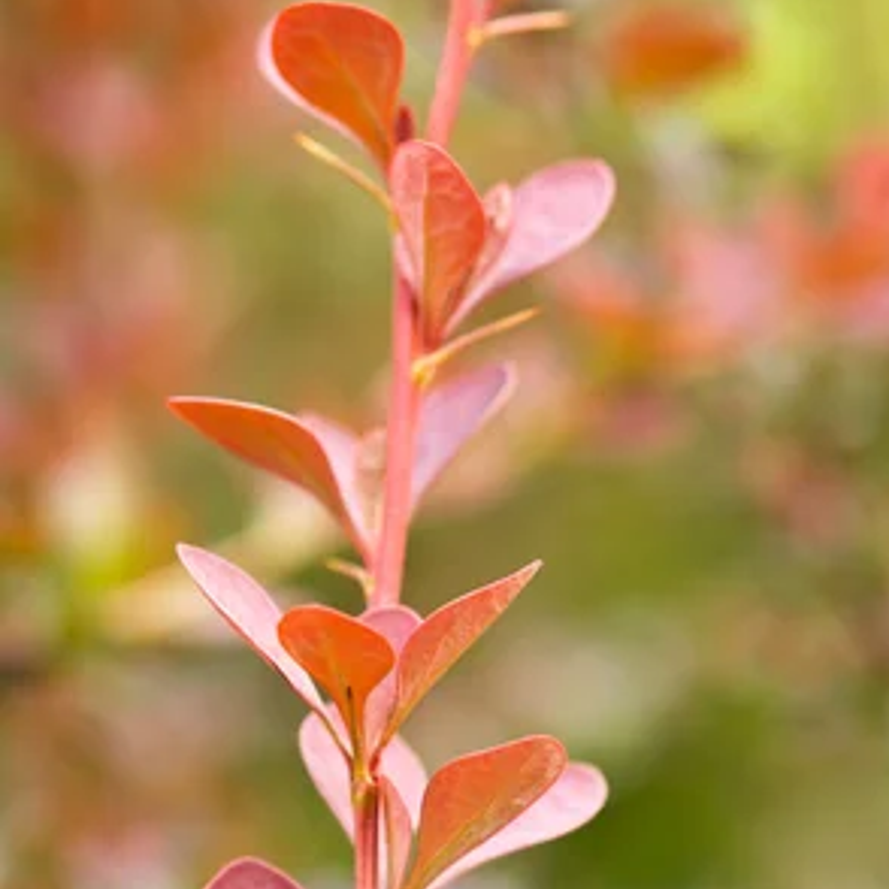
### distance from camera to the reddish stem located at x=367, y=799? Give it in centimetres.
Around 29.5 centimetres.

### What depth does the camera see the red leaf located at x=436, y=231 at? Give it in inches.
Close to 11.9 inches.

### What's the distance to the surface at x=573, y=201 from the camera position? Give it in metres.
Depth: 0.323 metres.

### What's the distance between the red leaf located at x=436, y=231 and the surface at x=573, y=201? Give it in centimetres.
roughly 2.5 centimetres

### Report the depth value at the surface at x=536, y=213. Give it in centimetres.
Somewhere near 32.3 centimetres.

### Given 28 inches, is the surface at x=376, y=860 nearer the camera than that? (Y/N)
Y

